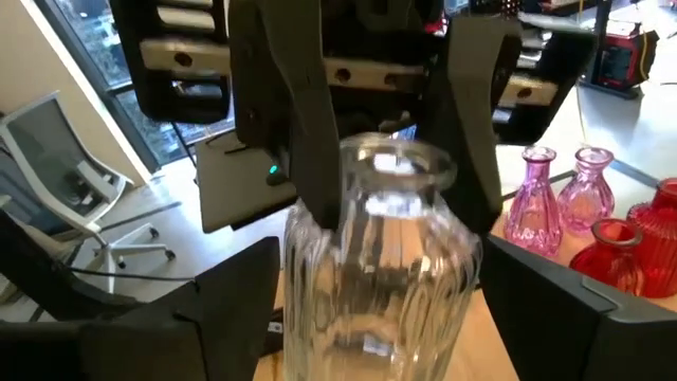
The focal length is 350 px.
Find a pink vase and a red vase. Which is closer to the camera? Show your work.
Pink vase: pixel (586, 202), depth ≈ 42.5 cm
Red vase: pixel (652, 215), depth ≈ 32.7 cm
Compare the depths: 32.7 < 42.5
Answer: red vase
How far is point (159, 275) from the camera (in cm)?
213.4
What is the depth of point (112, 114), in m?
3.112
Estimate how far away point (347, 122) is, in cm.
16.2
